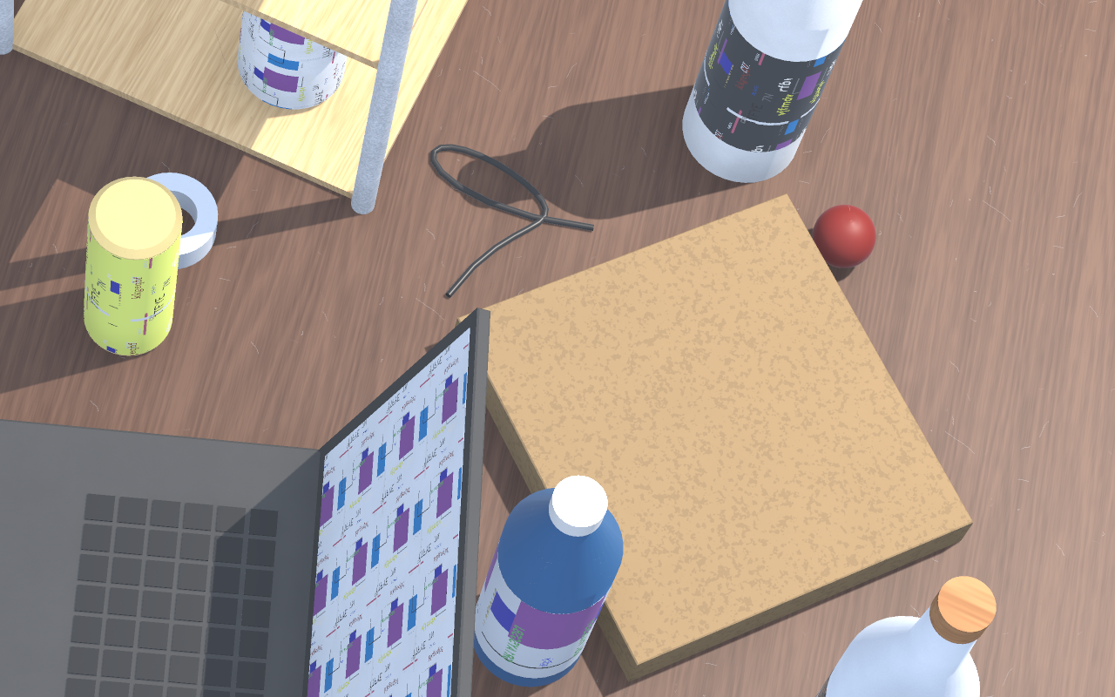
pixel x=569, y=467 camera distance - 1.93 m
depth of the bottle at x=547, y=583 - 1.77 m
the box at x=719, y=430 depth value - 1.96 m
